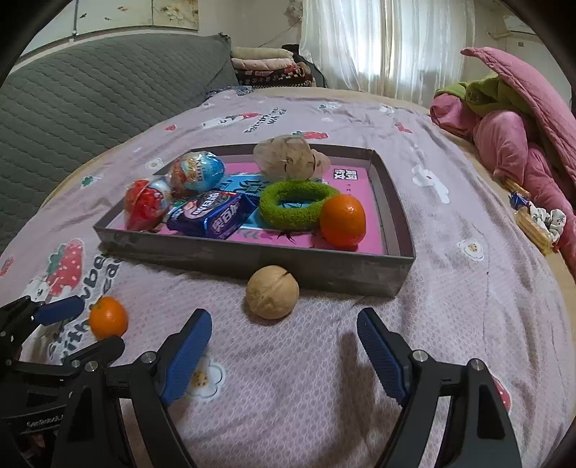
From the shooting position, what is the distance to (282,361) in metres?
0.12

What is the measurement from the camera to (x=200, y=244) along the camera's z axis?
0.482ft

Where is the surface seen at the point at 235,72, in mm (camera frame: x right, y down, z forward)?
(-427, -1528, 1385)

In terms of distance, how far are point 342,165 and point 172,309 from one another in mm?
279

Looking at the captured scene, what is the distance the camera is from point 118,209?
21.0 centimetres

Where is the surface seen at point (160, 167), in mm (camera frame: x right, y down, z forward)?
(-232, -156, 341)

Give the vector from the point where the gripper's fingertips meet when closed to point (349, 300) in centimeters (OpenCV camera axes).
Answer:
(4.2, -0.3, 1.5)

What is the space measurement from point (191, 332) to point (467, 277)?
21.8 cm

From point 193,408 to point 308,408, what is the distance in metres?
0.07

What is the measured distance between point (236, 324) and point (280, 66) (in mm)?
1979

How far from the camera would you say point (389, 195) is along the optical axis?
0.647 ft

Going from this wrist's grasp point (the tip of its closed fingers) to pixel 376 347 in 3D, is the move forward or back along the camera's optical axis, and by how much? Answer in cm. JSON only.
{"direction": "back", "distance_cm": 4.3}

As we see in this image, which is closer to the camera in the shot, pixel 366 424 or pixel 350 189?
pixel 366 424

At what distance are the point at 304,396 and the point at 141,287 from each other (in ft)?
0.50

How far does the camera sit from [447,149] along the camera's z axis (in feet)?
1.19

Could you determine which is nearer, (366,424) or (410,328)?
(366,424)

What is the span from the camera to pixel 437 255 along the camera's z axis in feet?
0.56

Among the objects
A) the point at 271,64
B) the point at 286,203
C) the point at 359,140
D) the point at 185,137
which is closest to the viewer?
the point at 286,203

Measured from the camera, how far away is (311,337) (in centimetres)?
12.8

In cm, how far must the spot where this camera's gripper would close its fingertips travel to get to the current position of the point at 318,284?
3.2

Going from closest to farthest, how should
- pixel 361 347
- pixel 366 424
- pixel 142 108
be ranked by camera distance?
1. pixel 366 424
2. pixel 361 347
3. pixel 142 108

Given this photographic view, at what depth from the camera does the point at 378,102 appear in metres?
0.88

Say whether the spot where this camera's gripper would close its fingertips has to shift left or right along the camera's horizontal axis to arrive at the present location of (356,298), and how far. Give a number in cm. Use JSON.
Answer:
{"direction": "right", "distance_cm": 4.7}

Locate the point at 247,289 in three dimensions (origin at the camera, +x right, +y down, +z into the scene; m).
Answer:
(-0.024, 0.024, 0.136)

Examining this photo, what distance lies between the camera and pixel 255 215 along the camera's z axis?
0.694 ft

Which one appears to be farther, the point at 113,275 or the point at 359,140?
the point at 359,140

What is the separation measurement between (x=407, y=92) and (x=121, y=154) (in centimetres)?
285.9
